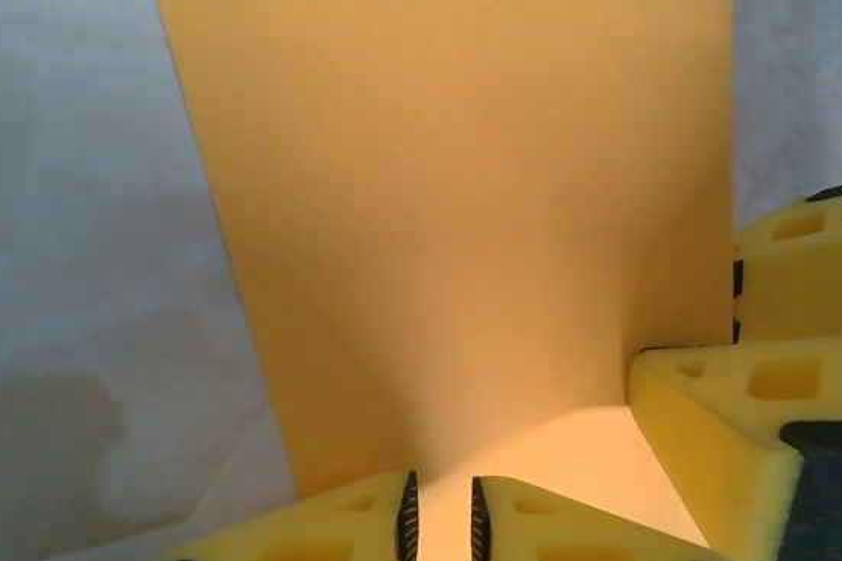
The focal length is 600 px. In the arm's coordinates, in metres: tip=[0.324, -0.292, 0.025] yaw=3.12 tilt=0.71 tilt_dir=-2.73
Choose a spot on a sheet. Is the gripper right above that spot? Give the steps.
Sheet: pixel (452, 189)
Where the gripper would land: (412, 479)
Offset right in the picture ~ 0.007 m
Offset up in the picture ~ 0.048 m
Picture right, in the arm's axes = (cos(yaw), sin(yaw)) = (cos(3.12), sin(3.12)) = (-1.000, 0.022)
Picture up, in the arm's axes = (-sin(yaw), cos(yaw)) = (-0.022, -1.000)
Move = offset right * picture right + offset up * picture up = 0.007 * (-1.000, 0.022) + 0.048 * (-0.022, -1.000) = (-0.008, -0.048) m
Target = tip + move = (0.324, -0.292) + (-0.008, -0.048) = (0.316, -0.340) m
Distance to move = sqrt((-0.008)**2 + (-0.048)**2) = 0.049 m
Lined up (within 0.02 m)? 0.049 >= 0.02, so no
